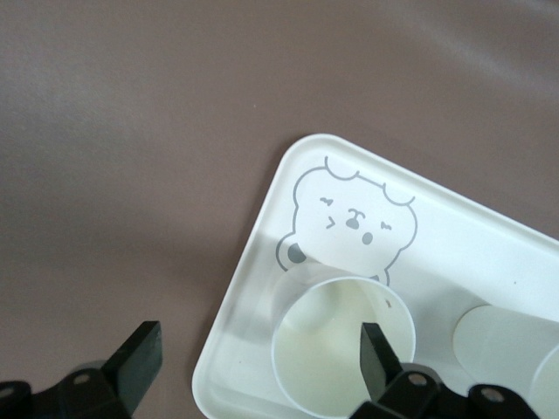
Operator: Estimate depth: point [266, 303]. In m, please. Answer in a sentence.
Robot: From the viewpoint of this photo, point [266, 303] is 0.244 meters away.
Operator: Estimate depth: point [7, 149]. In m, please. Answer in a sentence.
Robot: From the viewpoint of this photo, point [7, 149] is 0.219 meters away.
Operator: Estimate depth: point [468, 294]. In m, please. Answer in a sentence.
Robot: From the viewpoint of this photo, point [468, 294] is 0.271 meters away.
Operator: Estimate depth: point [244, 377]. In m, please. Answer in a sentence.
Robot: From the viewpoint of this photo, point [244, 377] is 0.243 meters away.
